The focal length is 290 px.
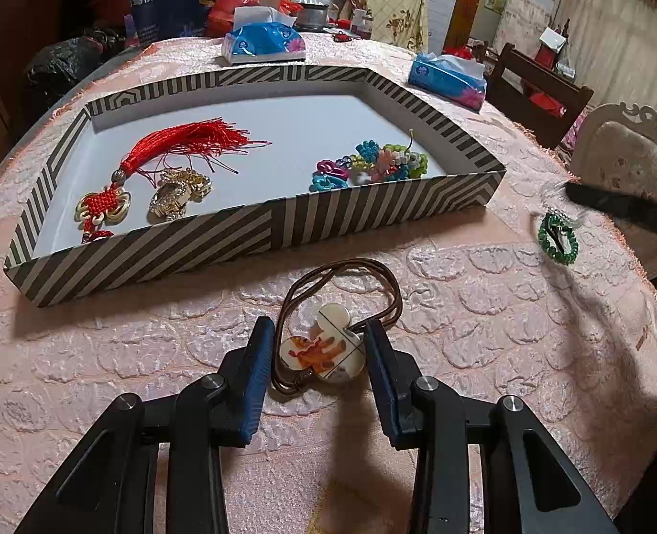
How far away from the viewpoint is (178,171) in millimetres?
169

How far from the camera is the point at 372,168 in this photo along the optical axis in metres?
0.21

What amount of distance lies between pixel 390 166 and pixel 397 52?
2.289 feet

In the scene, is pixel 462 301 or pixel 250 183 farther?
pixel 250 183

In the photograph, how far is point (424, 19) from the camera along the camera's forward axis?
2073mm

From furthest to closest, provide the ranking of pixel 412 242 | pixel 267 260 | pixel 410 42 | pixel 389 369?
pixel 410 42
pixel 412 242
pixel 267 260
pixel 389 369

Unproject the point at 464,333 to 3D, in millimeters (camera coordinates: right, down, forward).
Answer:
(71, 35, 141)

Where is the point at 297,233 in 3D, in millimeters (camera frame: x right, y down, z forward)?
(-16, -17, 149)

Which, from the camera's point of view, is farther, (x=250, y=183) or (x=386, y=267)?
(x=250, y=183)

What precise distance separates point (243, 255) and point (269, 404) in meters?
0.08

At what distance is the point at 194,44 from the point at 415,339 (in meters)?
0.71

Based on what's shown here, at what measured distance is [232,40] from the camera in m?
0.35

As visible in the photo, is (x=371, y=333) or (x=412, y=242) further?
(x=412, y=242)

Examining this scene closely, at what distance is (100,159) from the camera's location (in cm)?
18.5

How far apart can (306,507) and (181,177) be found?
189mm

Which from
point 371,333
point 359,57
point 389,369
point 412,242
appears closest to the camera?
point 389,369

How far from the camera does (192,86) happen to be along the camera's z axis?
0.24 meters

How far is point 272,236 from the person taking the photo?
5.59 inches

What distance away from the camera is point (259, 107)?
0.854 ft

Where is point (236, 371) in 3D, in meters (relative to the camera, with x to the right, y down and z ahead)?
(-0.028, 0.032, 0.084)

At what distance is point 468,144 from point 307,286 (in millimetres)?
186

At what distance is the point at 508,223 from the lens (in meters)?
0.21

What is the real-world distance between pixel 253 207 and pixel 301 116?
18.1cm
